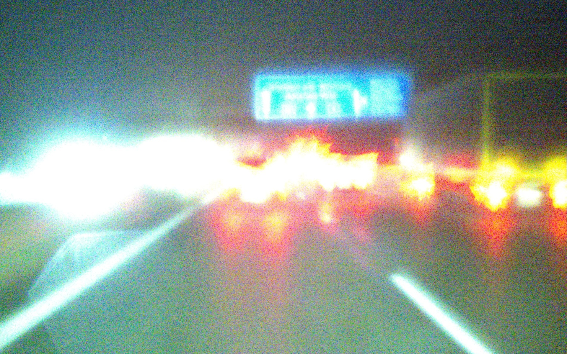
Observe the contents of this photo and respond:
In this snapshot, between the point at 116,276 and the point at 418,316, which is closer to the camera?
the point at 418,316

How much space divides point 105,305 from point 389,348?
3489 millimetres

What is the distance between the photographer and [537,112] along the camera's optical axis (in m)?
25.7

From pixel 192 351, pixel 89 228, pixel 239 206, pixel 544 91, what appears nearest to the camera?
pixel 192 351

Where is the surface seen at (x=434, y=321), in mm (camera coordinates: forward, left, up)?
(9877, -1497, -1436)

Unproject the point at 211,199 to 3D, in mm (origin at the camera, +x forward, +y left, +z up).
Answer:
(28362, 1952, -731)

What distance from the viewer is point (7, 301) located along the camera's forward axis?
35.8 ft

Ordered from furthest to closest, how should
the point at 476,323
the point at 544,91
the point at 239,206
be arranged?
the point at 239,206 → the point at 544,91 → the point at 476,323

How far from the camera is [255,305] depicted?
1069cm

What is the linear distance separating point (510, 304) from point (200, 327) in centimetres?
362

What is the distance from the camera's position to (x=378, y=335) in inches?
342

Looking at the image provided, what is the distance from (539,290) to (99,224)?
963cm

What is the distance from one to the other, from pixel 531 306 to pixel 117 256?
7.20m

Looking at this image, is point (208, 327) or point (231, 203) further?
point (231, 203)

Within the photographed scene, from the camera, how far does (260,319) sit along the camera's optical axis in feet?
31.9

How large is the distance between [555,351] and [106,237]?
11883 mm

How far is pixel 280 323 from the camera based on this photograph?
9334 millimetres

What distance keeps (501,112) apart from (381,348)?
1862cm

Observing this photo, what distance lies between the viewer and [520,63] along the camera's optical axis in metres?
25.8

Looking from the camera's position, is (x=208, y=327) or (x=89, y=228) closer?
(x=208, y=327)

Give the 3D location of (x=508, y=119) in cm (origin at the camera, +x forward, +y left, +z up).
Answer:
(2582, -580, 137)

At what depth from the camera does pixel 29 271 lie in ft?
42.4

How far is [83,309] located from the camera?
1060cm
